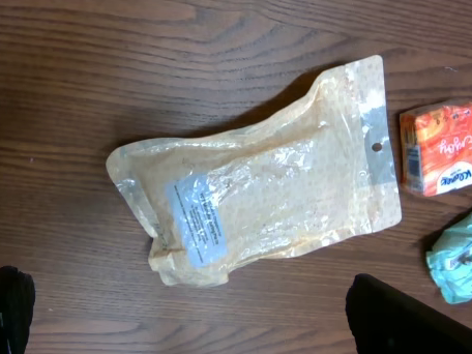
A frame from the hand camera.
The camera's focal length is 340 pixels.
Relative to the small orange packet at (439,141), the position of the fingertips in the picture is lower.
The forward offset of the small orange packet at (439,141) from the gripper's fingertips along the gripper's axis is 19.3cm.
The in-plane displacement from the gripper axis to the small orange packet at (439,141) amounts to 21.4cm to the right and 3.1cm down.
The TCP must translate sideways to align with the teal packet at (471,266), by 27.6cm to the right.
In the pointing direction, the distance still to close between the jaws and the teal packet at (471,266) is 17.7cm.
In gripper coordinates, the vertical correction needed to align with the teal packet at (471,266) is 15.5cm down.
